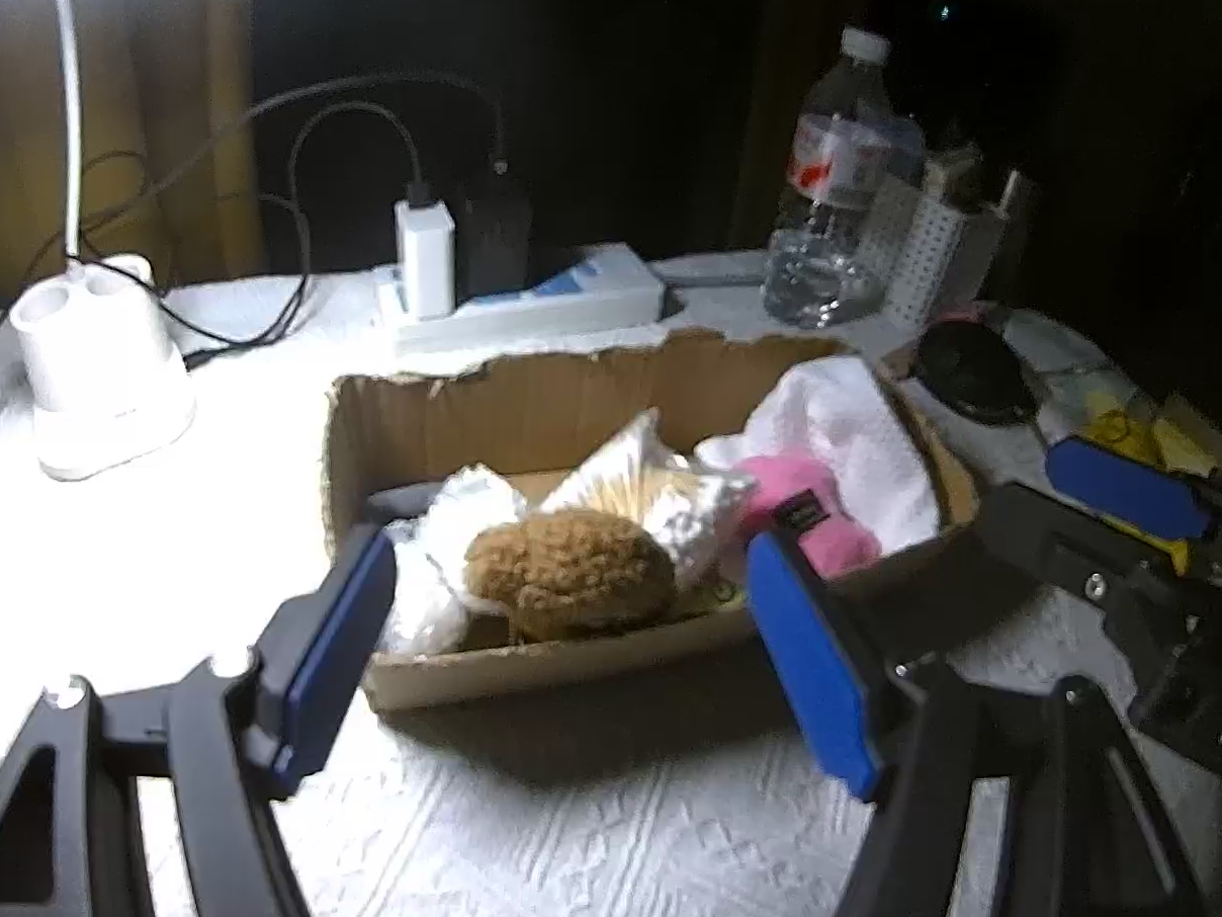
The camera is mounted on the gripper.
- The lit desk lamp at column 102, row 376 would linger in the frame longest under a pan in which direction, left or right?
- Left
- An arrow drawn on the photo from the black label at column 805, row 512 to the brown fuzzy plush at column 568, row 572 points which way horizontally, right or left?
- Left
- To increase the gap between the black label at column 805, row 512 and the lit desk lamp at column 102, row 376 by moving only the black label at column 805, row 512, do I sweep it right or left in the image?
- Right
- Where would you grab the folded white towel at column 844, row 426, its left or right side, to pull it out toward the nearest side edge of the image?
- Right
